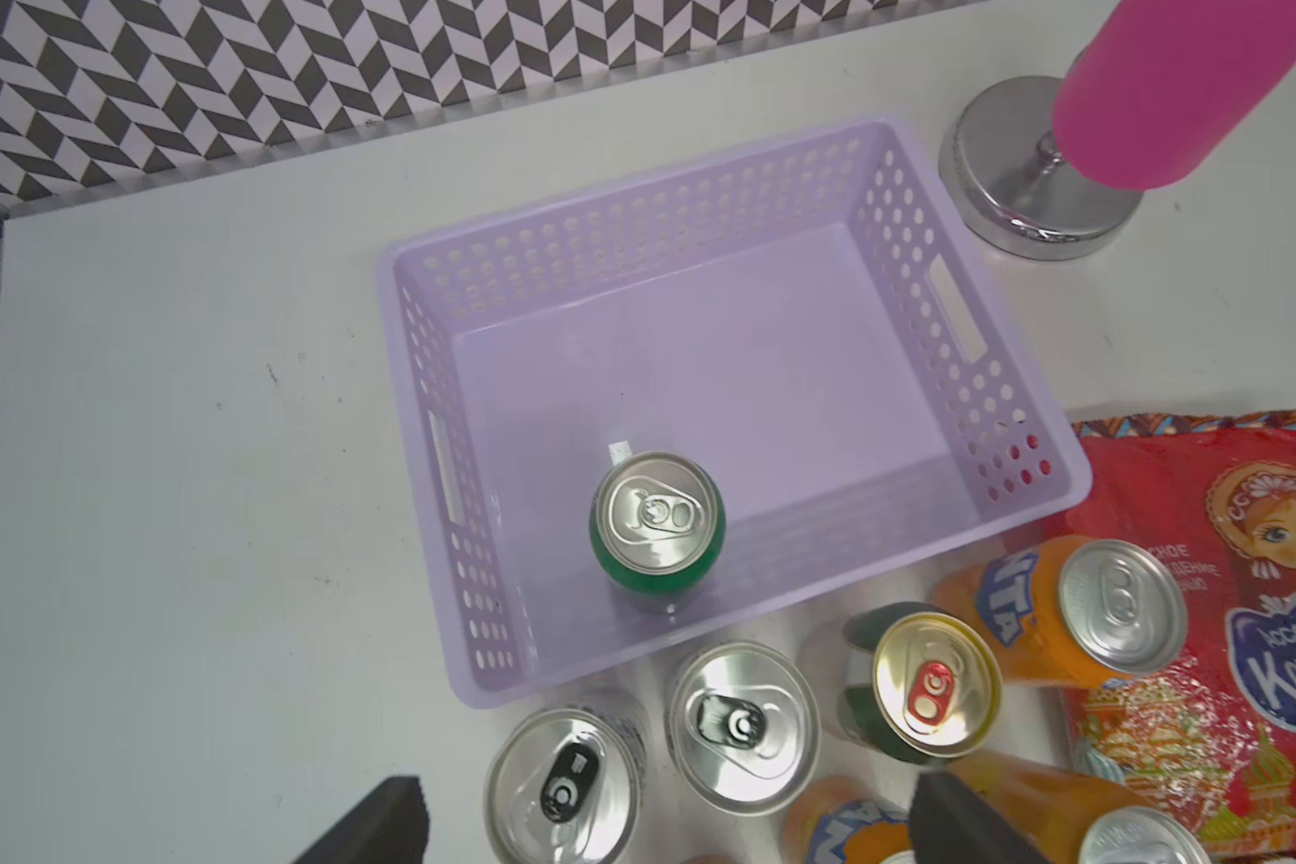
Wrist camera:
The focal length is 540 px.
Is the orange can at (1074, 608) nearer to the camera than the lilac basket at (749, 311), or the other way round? the orange can
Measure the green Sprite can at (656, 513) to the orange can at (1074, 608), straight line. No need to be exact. 18 centimeters
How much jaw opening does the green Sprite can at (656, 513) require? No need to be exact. 6 centimeters
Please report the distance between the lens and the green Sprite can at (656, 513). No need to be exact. 25 centimeters
